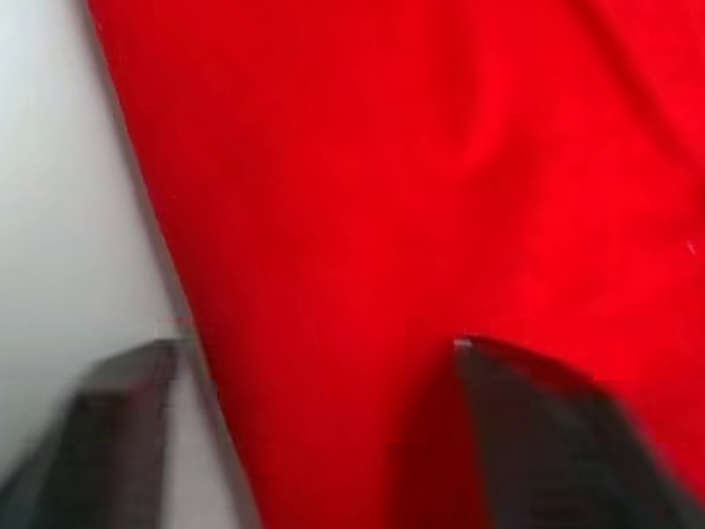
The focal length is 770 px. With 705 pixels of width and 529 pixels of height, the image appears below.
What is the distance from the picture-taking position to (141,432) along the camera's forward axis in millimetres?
77

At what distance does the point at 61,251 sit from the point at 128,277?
0.010 meters

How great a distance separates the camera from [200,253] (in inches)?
4.06

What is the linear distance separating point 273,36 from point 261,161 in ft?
0.078

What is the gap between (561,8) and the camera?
129mm

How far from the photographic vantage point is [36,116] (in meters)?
0.114

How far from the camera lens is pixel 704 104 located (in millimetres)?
126

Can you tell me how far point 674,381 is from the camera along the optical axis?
0.106m

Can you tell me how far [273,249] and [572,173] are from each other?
4.9cm

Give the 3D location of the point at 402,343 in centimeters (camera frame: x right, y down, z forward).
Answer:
(0.6, 1.0, 10.0)

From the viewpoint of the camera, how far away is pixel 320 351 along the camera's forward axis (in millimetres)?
98

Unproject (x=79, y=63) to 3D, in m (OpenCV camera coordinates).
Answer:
(-0.042, -0.031, 0.117)

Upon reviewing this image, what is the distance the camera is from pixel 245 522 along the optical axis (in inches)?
3.77

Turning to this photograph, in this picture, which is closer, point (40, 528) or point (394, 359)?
point (40, 528)

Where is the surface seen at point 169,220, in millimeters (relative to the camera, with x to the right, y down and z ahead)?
(-26, -6, 108)

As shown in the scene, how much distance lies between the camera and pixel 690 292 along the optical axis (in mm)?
115

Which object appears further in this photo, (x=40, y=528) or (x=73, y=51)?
(x=73, y=51)

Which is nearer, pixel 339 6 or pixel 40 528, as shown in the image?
pixel 40 528

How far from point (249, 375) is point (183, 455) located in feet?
0.043

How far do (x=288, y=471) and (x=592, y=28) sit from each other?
85 millimetres

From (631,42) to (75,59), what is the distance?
0.285ft
